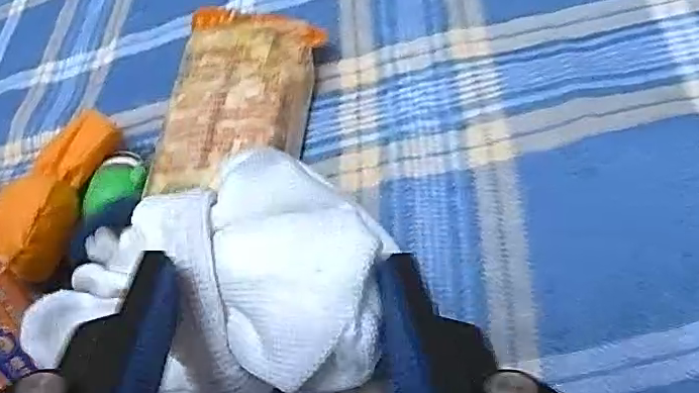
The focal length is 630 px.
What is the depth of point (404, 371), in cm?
9.4
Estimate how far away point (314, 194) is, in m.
0.14
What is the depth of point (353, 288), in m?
0.12
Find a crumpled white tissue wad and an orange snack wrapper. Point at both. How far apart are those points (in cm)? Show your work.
Crumpled white tissue wad: at (288, 276), depth ≈ 12.0 cm
Orange snack wrapper: at (242, 99), depth ≈ 18.4 cm
Difference across the image ≈ 3.8 cm
Depth difference = 18.4 - 12.0 = 6.4 cm
Distance = √(difference across the image² + depth difference²) = √(3.8² + 6.4²) = 7.4 cm
